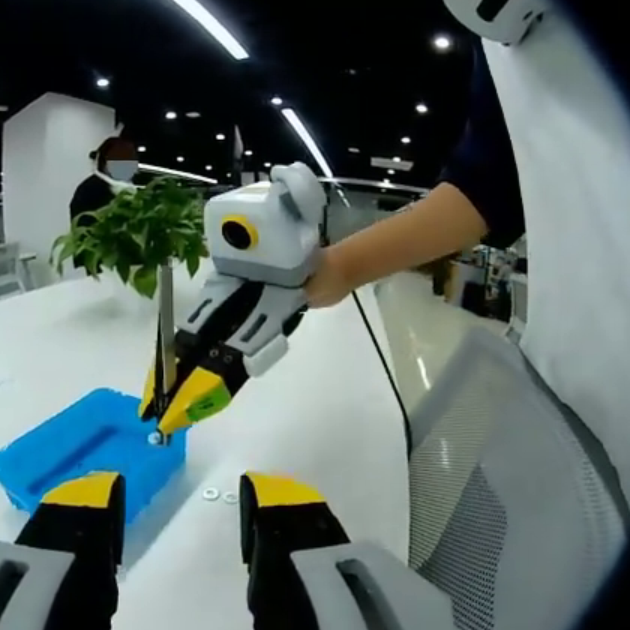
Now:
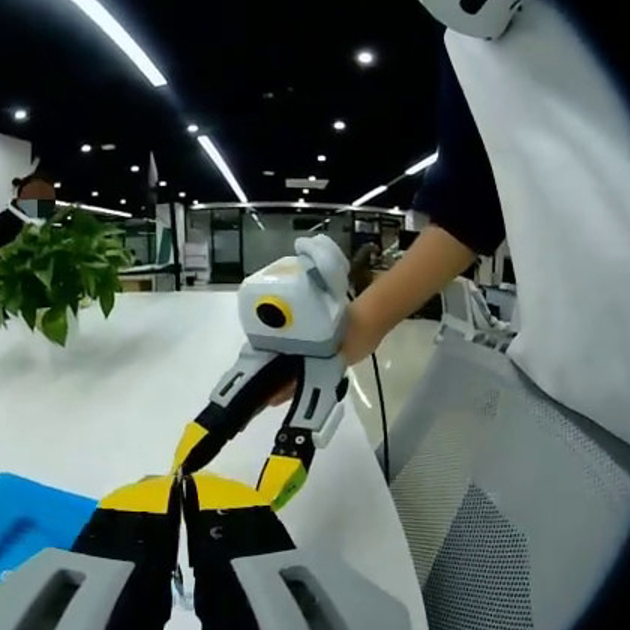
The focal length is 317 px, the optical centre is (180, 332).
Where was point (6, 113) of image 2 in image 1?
[90, 81]
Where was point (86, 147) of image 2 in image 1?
[170, 114]
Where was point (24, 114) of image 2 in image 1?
[107, 83]
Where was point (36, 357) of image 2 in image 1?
[126, 307]
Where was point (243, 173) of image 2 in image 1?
[329, 148]
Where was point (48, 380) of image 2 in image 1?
[135, 328]
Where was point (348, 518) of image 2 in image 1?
[366, 463]
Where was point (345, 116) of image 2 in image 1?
[426, 99]
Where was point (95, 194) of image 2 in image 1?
[180, 159]
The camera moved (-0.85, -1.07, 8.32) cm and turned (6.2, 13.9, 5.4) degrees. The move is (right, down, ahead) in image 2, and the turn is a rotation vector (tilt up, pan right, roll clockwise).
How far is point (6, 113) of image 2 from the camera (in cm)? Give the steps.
Same point in image 1: (90, 81)
Lens distortion: too large to triangulate
Depth ≈ 245.7 cm
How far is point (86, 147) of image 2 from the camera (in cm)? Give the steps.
Same point in image 1: (170, 114)
Lens distortion: too large to triangulate
Depth ≈ 370.6 cm
